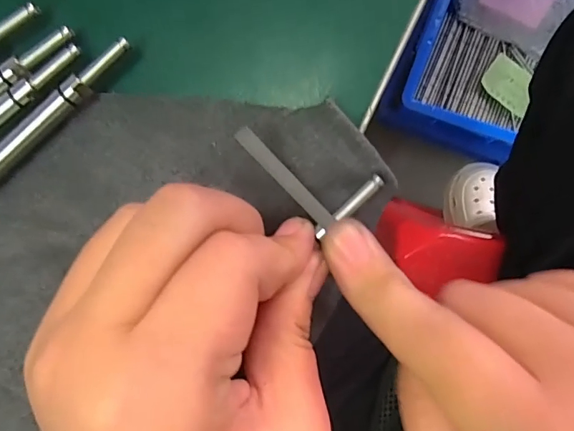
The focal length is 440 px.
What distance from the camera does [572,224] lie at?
34.9cm

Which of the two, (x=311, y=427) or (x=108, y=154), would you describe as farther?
(x=108, y=154)

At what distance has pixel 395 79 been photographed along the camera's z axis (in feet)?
2.376

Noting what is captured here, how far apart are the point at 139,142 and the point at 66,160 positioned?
0.090 feet

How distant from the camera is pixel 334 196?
14.2cm

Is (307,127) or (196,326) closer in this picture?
(196,326)

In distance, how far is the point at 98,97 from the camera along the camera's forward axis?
0.495 feet

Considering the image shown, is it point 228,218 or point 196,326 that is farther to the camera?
point 228,218

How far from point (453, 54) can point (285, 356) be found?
26.91 inches

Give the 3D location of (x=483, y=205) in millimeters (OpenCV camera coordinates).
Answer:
(277, -15, 623)

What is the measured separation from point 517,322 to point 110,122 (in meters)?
0.140

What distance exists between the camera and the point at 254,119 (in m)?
0.145

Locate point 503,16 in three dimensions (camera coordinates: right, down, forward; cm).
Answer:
(31.6, -29.1, 64.5)

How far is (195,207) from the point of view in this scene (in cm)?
10.5

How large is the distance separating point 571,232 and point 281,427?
0.329 m

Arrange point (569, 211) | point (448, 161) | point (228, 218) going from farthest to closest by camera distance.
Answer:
point (448, 161) → point (569, 211) → point (228, 218)

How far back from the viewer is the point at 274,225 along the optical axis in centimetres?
14.0

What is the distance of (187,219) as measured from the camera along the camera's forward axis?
0.102 meters

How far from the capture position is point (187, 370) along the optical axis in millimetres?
87

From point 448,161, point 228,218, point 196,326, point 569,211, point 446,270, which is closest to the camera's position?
point 196,326

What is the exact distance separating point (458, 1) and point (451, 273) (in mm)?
439

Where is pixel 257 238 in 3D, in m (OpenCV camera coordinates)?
(-0.008, 0.006, 0.112)

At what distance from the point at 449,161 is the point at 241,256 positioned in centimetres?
92.5
